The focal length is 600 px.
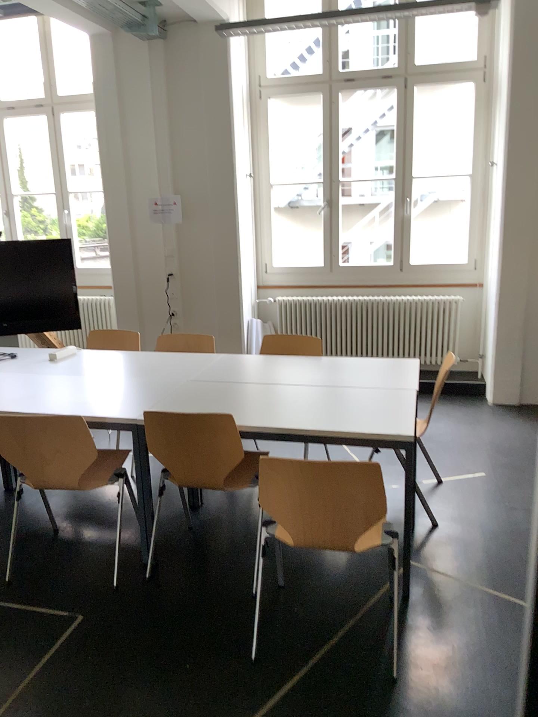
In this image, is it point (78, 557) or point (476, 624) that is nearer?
point (476, 624)

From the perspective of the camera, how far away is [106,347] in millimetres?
4105

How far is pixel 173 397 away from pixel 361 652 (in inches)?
56.9

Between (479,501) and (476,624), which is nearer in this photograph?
(476,624)

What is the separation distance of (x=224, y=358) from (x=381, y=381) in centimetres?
99

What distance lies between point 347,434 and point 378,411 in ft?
1.01

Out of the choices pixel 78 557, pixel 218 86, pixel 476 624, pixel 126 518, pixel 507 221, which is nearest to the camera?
pixel 476 624

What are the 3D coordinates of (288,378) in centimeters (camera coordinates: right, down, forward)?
(11, 14, 311)

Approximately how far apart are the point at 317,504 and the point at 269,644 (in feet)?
2.15

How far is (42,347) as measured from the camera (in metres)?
4.03

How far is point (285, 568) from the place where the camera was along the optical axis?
2.66 meters

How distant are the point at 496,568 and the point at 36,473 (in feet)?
6.85

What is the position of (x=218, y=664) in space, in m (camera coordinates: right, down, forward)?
(-0.18, 1.14, 2.17)

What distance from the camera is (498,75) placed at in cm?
441

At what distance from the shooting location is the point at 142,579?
2664 mm

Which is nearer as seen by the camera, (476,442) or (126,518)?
(126,518)

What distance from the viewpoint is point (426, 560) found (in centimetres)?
273

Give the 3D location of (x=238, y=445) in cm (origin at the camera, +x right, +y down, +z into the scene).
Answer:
(-13, 40, 253)

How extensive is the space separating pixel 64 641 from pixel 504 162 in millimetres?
4140

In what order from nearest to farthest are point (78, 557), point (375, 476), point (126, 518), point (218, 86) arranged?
point (375, 476) → point (78, 557) → point (126, 518) → point (218, 86)

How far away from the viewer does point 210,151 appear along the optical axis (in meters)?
4.89

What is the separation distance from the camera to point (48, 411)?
2.80 m

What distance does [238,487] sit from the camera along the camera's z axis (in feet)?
8.73
